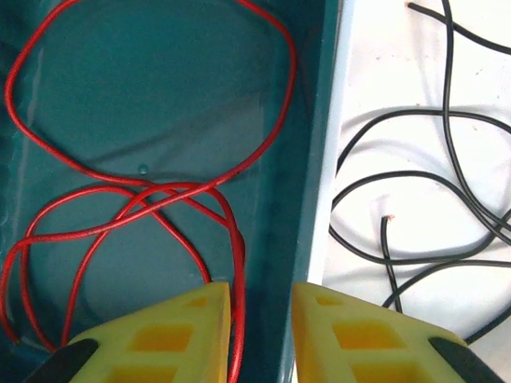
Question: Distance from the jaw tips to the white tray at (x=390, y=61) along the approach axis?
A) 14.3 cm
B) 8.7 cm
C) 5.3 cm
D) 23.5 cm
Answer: A)

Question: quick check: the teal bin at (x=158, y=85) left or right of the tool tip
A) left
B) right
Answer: A)

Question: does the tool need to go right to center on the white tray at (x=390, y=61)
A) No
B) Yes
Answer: B)

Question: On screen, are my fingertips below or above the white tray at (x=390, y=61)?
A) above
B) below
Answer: B)

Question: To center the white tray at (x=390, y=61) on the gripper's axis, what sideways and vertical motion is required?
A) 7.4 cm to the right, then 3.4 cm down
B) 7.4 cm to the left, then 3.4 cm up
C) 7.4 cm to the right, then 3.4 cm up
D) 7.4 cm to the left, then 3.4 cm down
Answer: C)

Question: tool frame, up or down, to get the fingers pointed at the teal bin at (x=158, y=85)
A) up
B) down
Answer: A)

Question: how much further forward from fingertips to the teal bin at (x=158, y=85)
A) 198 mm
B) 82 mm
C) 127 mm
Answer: C)

